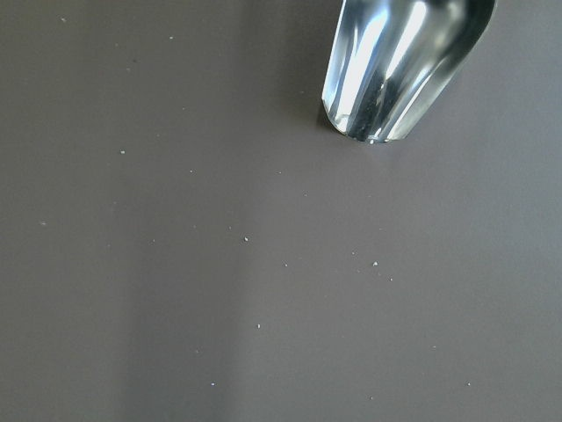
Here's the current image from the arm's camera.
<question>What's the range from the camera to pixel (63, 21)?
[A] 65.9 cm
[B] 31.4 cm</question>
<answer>B</answer>
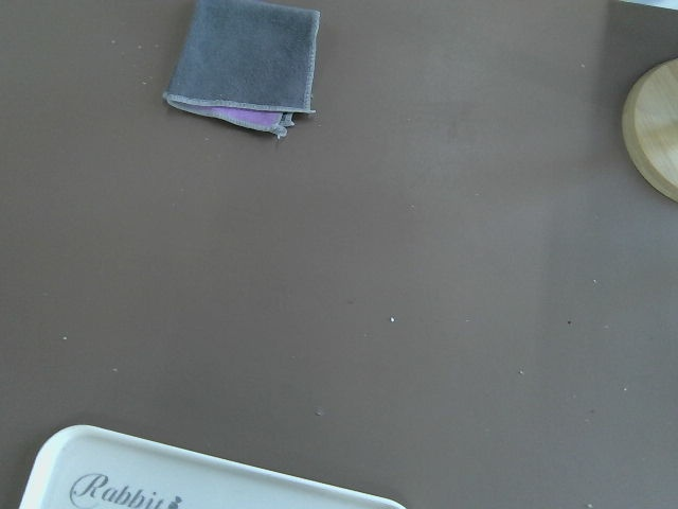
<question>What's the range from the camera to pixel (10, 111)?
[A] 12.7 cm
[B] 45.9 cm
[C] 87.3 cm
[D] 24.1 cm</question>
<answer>B</answer>
